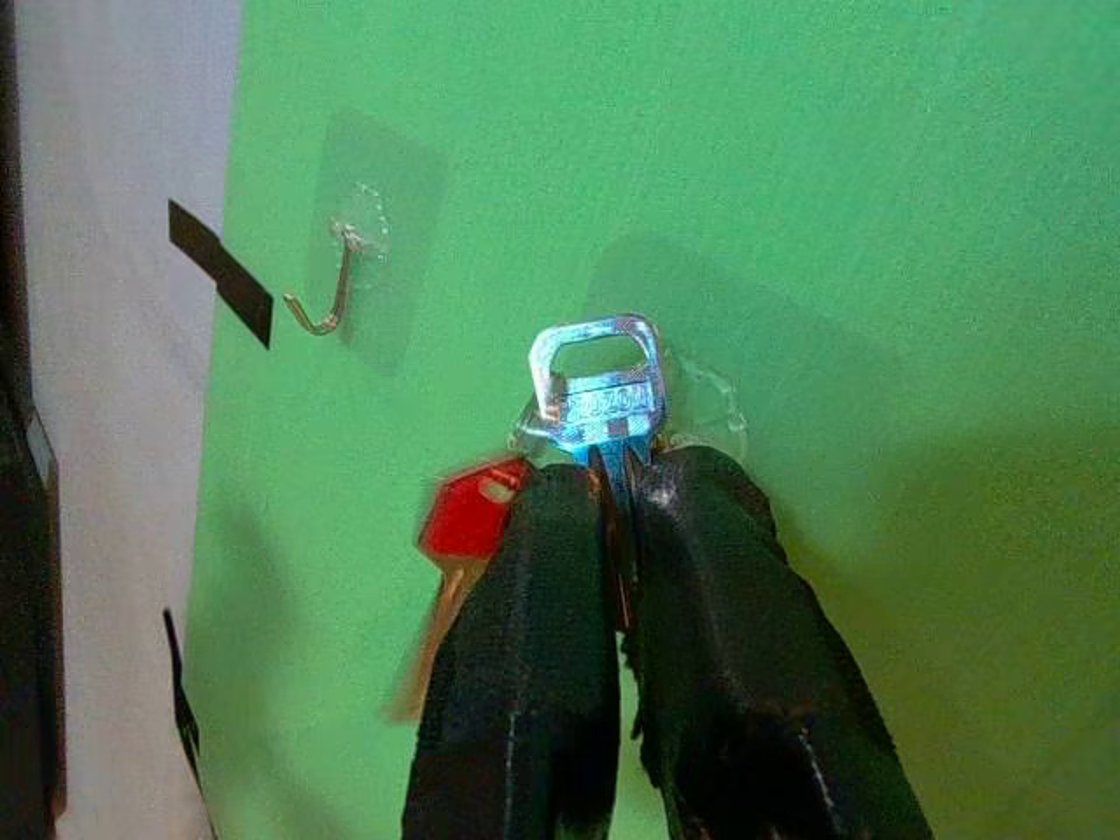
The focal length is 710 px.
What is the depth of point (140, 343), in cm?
33.3
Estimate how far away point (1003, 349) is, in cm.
8.2
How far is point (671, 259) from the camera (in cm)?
11.3
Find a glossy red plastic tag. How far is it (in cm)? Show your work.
Position in the image: (471, 518)
Opposite edges: (448, 562), (491, 463)
Size in the image = √((491 − 448)² + (562 − 463)²) = 108 px
Real size ≈ 1.8 cm
Distance from the camera = focal length × real size / size in the image = 710 × 1.8 / 108 = 11.8 cm
